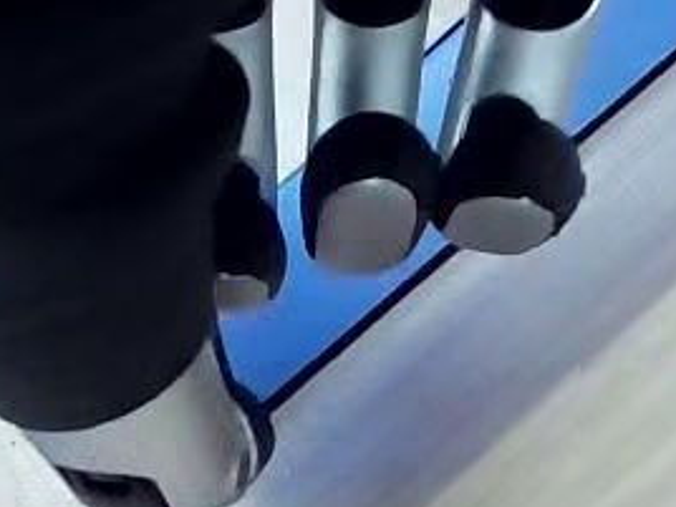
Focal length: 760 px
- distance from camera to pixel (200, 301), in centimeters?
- ~7.7cm
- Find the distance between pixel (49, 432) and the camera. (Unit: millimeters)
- ~73mm
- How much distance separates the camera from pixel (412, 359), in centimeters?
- ~16.6cm
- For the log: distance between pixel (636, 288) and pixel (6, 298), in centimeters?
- ~9.5cm
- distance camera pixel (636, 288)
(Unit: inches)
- ~4.8in
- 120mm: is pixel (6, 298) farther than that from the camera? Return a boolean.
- false
